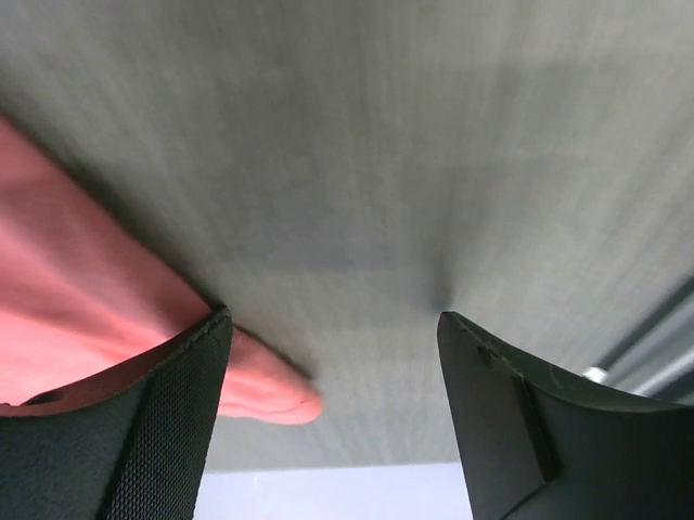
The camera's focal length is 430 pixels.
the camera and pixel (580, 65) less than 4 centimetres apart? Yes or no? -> No.
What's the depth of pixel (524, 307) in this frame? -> 14.9 centimetres.
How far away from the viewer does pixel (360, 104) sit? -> 8.1 centimetres.
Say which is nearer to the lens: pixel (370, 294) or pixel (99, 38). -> Pixel (99, 38).
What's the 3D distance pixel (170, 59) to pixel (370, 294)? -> 8.9 centimetres.
